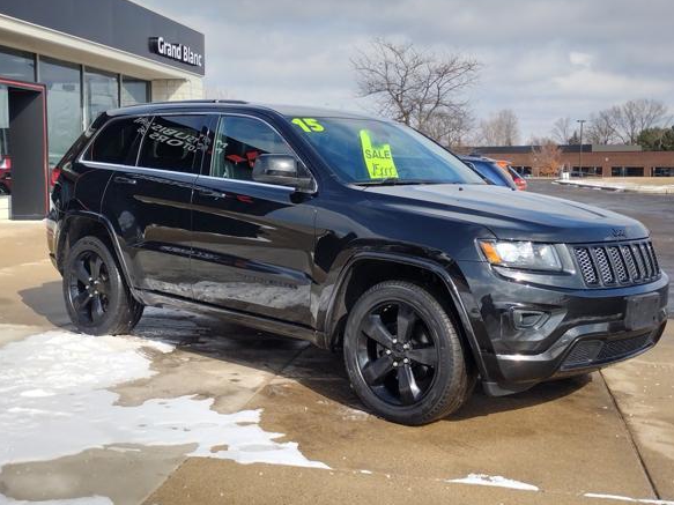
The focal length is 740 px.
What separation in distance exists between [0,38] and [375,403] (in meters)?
14.3

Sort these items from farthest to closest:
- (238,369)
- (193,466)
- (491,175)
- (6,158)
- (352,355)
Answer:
(6,158), (491,175), (238,369), (352,355), (193,466)

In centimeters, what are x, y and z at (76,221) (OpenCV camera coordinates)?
(-215, -26, 620)

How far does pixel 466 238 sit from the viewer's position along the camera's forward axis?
3.93 metres

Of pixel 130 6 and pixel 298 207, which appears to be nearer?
pixel 298 207

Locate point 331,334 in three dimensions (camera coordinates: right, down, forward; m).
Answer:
(-0.04, 0.50, 4.57)

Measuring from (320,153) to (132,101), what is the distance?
730 inches

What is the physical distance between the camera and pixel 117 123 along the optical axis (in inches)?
242

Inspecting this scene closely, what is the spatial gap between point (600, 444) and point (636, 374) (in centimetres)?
159

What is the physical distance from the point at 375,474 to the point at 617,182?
66037mm

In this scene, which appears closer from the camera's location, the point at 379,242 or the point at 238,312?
the point at 379,242

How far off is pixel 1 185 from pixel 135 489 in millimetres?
14691

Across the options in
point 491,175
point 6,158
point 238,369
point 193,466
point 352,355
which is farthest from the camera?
point 6,158

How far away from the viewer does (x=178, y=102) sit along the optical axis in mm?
5835

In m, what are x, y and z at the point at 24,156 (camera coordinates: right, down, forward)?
(-6.92, -2.13, 16.59)

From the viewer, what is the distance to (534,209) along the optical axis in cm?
427

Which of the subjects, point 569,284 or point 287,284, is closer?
point 569,284

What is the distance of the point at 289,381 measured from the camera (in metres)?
5.11

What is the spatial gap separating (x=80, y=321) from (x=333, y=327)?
266 centimetres

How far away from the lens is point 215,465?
12.2 ft

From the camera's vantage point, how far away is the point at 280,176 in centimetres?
456

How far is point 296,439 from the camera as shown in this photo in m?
4.07

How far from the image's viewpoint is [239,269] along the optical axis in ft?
16.2
